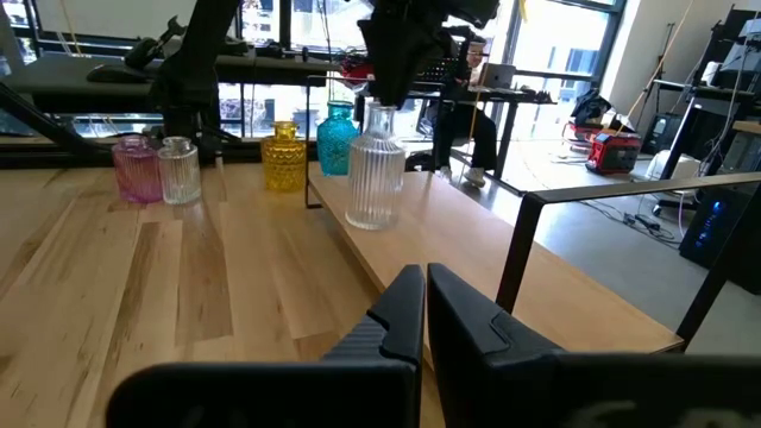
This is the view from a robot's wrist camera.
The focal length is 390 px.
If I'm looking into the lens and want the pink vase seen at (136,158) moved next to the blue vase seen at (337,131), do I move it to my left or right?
Left
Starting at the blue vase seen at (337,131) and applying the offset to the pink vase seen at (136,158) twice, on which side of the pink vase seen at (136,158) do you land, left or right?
Left
